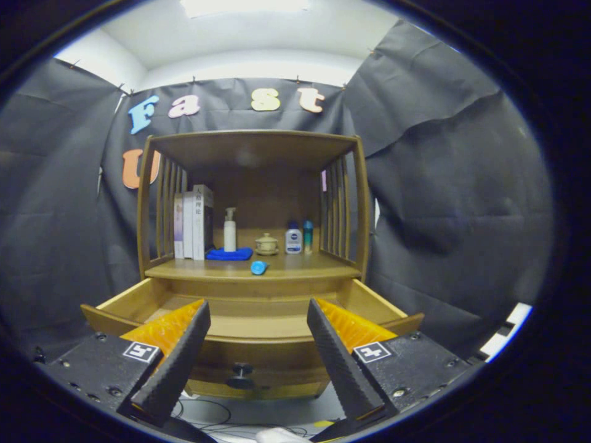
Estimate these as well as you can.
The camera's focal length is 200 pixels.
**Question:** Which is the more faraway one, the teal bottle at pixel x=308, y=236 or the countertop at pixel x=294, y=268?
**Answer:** the teal bottle

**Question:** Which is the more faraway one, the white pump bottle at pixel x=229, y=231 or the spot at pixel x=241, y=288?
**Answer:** the white pump bottle at pixel x=229, y=231

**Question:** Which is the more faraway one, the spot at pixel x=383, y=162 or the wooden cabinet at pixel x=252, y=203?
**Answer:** the spot at pixel x=383, y=162

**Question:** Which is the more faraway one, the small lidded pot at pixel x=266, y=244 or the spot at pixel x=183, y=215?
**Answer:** the small lidded pot at pixel x=266, y=244

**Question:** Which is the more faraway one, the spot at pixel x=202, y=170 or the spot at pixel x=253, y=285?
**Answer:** the spot at pixel x=202, y=170

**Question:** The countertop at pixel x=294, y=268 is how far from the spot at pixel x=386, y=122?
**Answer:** 990 mm

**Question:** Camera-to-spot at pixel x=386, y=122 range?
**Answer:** 866 mm

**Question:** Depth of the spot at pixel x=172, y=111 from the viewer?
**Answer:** 961 mm

